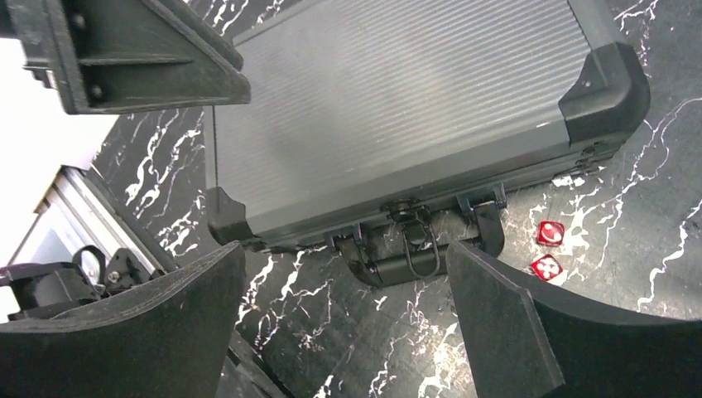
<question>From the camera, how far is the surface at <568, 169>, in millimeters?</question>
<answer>275 millimeters</answer>
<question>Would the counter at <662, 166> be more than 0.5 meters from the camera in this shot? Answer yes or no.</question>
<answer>no</answer>
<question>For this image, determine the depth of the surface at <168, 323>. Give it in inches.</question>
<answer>3.4 inches</answer>
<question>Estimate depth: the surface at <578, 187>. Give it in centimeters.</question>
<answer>29.8 centimeters</answer>
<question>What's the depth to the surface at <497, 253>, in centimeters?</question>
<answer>30.1 centimeters</answer>
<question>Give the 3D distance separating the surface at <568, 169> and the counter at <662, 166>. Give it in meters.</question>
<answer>0.077 meters</answer>
